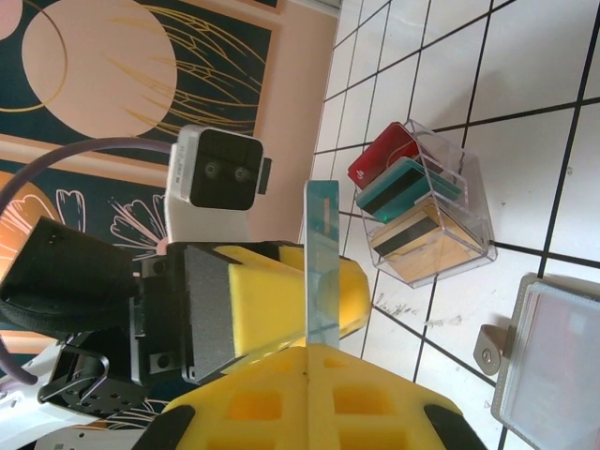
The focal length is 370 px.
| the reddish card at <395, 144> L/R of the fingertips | right |
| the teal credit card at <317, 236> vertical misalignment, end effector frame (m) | up: 0.03 |
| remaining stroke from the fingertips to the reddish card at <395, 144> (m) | 0.25 |
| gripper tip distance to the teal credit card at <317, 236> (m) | 0.03 |
